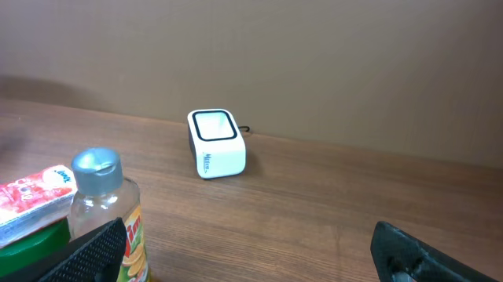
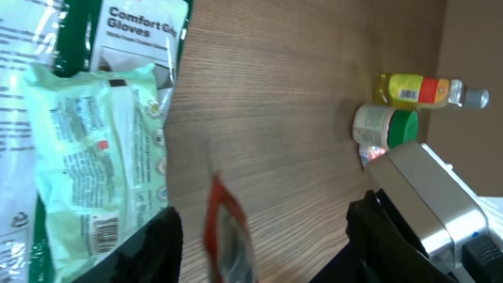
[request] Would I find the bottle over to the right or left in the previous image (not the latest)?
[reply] left
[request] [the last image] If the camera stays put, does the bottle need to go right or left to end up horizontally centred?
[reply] left
